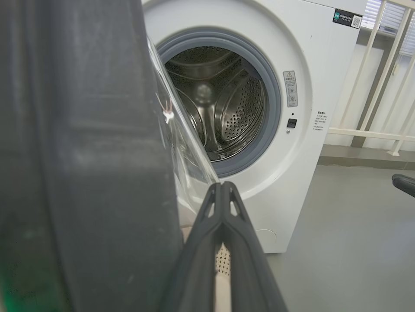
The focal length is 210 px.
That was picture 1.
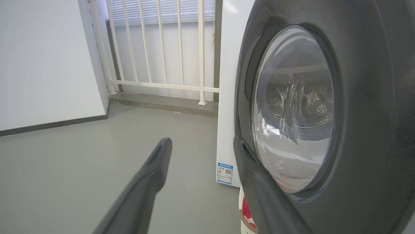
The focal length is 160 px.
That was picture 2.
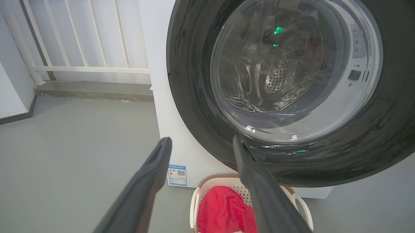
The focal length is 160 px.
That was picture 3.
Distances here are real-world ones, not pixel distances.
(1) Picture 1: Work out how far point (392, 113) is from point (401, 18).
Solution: 529 millimetres
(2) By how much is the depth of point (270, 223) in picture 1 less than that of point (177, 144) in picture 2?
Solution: 321 millimetres
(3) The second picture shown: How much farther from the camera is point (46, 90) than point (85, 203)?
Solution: 444 millimetres
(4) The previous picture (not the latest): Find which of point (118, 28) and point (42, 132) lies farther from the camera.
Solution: point (118, 28)
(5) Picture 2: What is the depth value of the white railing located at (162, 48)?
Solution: 1320 millimetres
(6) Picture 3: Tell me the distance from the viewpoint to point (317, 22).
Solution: 314 millimetres
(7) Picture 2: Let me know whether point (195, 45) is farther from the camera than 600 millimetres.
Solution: yes
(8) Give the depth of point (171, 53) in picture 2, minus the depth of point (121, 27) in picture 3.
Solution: 302 millimetres
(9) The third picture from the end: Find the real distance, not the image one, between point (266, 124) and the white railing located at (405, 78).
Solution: 1223 millimetres
